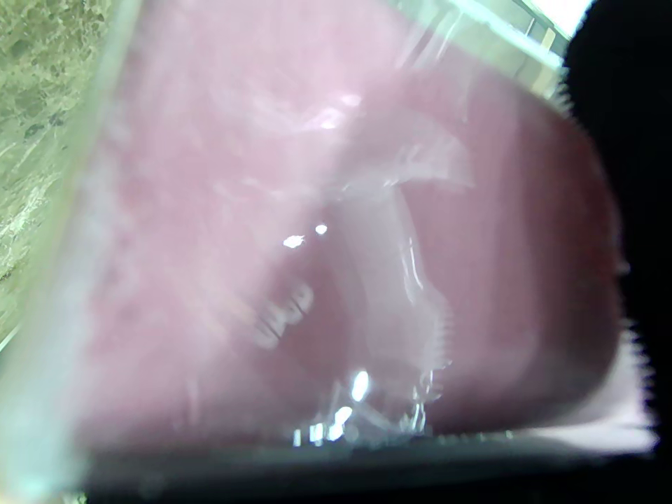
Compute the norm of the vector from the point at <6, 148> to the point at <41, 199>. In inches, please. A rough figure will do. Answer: 3 in
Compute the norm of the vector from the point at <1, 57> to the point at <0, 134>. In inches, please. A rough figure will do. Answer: 2 in
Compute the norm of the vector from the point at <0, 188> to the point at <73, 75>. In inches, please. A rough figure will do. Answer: 3 in
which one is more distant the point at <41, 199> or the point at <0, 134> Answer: the point at <41, 199>
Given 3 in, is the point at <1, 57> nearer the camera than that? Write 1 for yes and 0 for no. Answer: 0
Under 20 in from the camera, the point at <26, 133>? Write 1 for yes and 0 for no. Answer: 1
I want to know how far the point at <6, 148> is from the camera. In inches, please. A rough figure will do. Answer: 9 in
